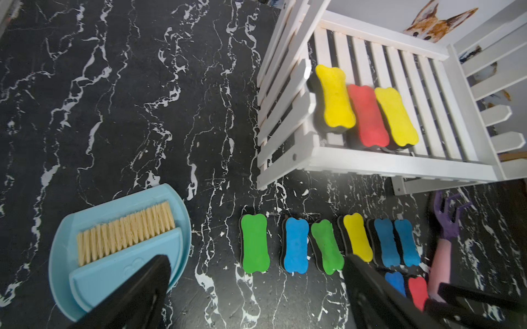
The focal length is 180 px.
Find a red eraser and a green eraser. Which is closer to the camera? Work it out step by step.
Red eraser: pixel (374, 135), depth ≈ 18.8 cm
Green eraser: pixel (253, 224), depth ≈ 26.5 cm
Depths: 18.8 < 26.5
Closer to the camera: red eraser
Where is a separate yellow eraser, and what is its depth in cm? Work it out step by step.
Position in the image: (405, 136)
Edges: (383, 88), (408, 144)
Span in the image = √((408 − 383)² + (144 − 88)²) = 61 px
True span ≈ 6.8 cm
Depth = focal length × true span ÷ span in the image = 180 × 6.8 ÷ 61 = 20.1 cm
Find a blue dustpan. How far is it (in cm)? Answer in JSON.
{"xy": [63, 269], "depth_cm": 20.7}
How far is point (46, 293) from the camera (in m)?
0.207
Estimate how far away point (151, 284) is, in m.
0.085
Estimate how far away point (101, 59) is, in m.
0.297
